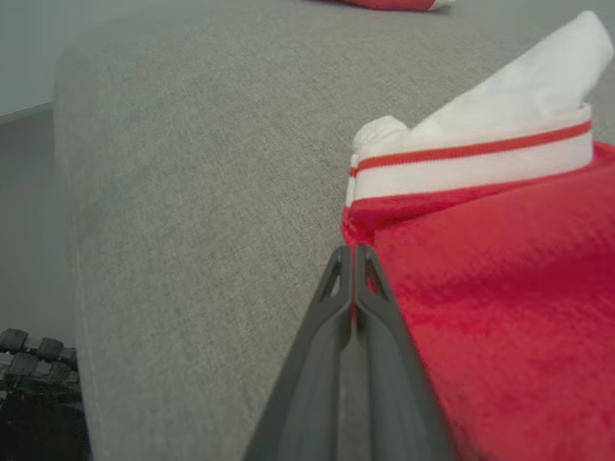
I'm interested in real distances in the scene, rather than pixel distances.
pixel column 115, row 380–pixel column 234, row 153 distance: 119 mm.
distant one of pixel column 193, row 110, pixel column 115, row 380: Pixel column 193, row 110.
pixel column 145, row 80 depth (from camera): 246 mm.
